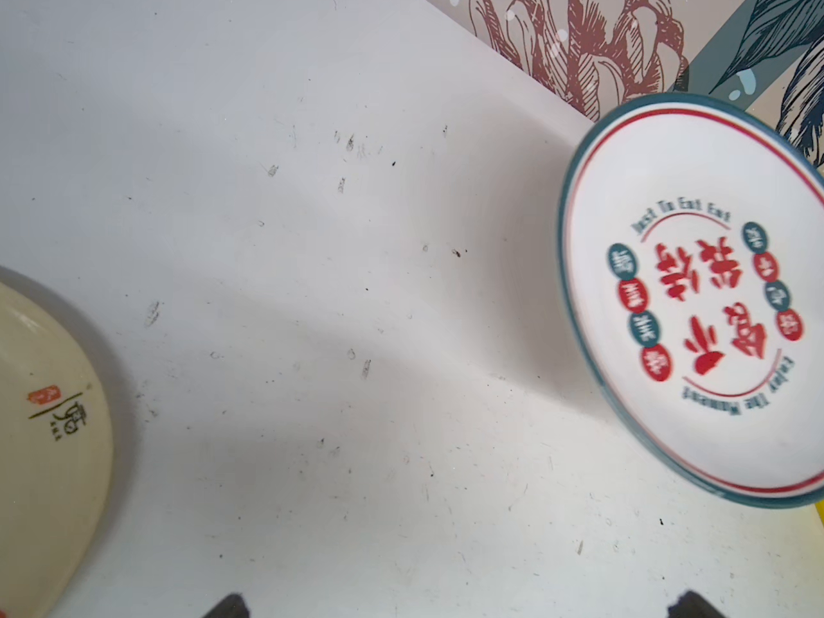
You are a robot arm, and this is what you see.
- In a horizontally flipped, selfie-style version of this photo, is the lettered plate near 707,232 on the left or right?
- left
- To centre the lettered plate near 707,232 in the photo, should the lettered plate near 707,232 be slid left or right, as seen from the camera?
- left
